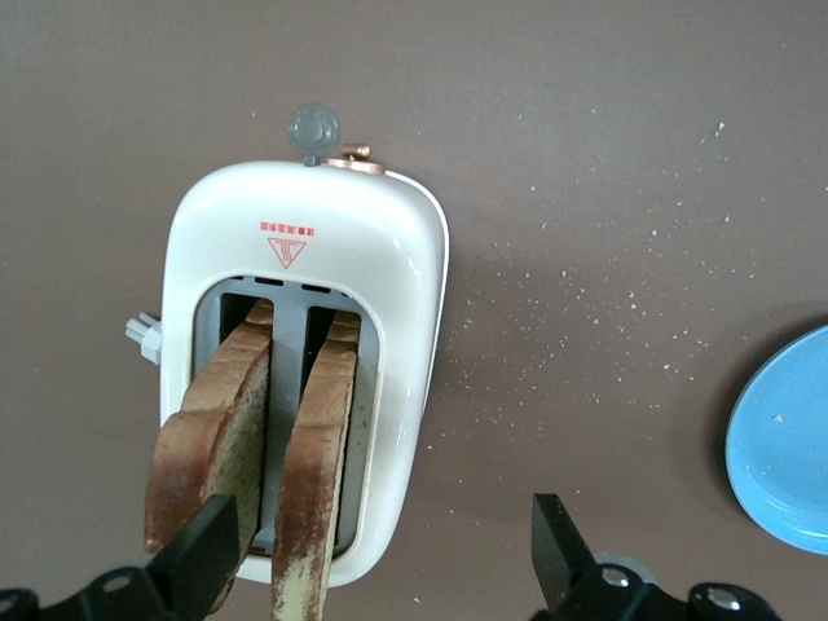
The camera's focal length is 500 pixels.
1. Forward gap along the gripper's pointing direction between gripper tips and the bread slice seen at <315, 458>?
1.0 centimetres
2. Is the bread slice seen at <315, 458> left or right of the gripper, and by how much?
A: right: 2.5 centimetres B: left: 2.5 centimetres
B
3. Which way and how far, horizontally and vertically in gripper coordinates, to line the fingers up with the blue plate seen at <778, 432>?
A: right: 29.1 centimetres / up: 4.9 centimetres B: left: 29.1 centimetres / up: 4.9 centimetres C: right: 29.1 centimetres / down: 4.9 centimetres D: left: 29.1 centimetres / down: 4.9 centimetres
C
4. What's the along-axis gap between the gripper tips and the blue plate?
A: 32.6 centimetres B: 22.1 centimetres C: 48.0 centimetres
B
